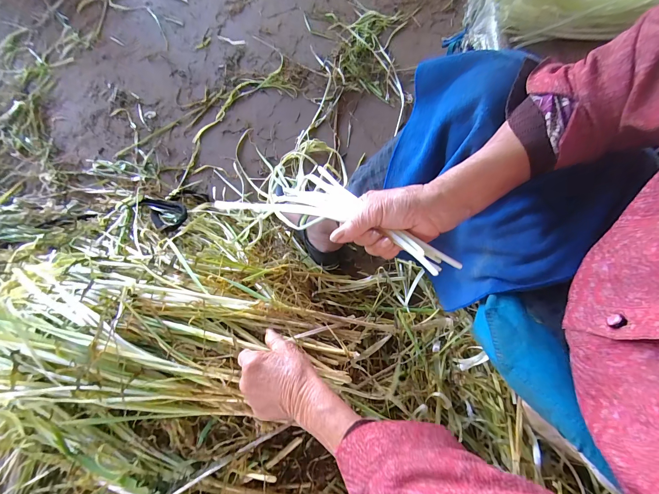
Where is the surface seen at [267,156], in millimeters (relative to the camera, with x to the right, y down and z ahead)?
(-150, -219, 713)

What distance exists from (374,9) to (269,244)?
0.804 m

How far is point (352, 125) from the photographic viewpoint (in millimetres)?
736

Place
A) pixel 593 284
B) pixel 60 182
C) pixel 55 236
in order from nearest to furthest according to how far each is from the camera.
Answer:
pixel 593 284, pixel 55 236, pixel 60 182

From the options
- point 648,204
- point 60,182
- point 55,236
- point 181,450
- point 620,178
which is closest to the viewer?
point 648,204

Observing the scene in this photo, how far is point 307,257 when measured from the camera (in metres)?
0.577

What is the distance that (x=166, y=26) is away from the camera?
90.3 cm

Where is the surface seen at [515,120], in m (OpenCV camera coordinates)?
(0.172, -0.117, 0.272)

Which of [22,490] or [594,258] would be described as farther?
[22,490]

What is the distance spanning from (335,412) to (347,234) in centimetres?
17.2

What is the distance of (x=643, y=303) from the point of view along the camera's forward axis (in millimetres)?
207

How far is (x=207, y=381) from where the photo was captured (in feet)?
1.254

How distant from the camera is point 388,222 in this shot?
28.6 cm

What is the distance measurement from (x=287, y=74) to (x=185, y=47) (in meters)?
0.340

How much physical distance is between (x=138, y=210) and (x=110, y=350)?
0.347 metres

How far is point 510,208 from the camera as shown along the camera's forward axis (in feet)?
1.083

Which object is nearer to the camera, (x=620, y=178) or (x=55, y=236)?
(x=620, y=178)

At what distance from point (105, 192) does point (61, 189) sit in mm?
110

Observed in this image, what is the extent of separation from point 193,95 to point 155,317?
25.99 inches

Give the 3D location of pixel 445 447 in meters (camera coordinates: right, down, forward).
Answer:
(0.101, 0.174, 0.255)

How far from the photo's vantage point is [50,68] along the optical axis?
33.38 inches

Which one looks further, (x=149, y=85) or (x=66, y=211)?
(x=149, y=85)

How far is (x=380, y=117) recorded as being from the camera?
2.462 feet
